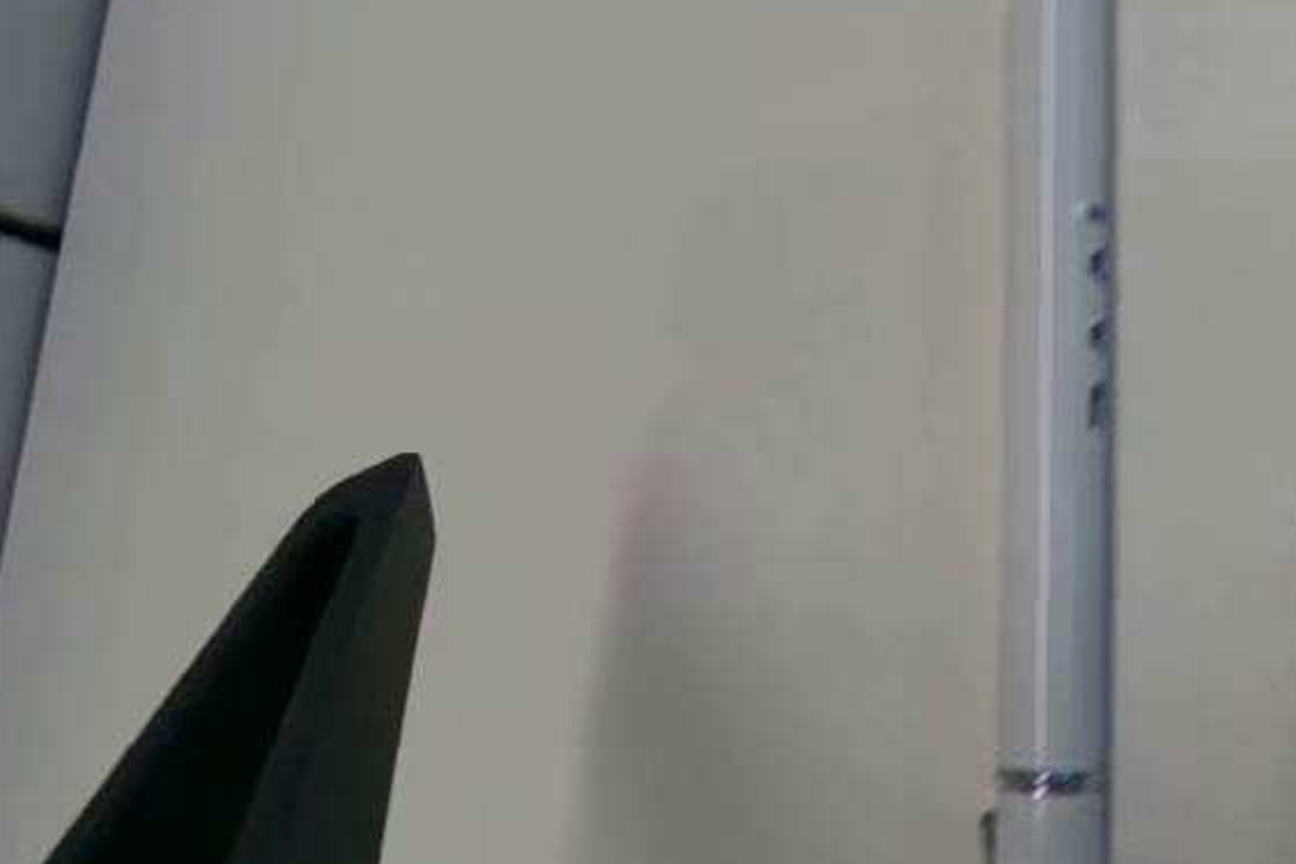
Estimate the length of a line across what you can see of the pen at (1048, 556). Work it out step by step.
Physical size ≈ 1.0 cm
Opposite edges: (1000, 556), (1110, 558)
Apparent size = √((1110 - 1000)² + (558 - 556)²) = 110 px
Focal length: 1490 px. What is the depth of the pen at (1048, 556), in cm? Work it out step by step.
Depth = focal length · physical size / apparent size = 1490 · 1.0 / 110 = 13.5 cm
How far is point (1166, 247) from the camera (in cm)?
13.5
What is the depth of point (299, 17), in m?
0.18
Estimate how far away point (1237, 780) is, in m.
0.13
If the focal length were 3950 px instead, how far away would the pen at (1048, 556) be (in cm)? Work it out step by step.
Depth = focal length · physical size / apparent size = 3950 · 1.0 / 110 = 35.9 cm
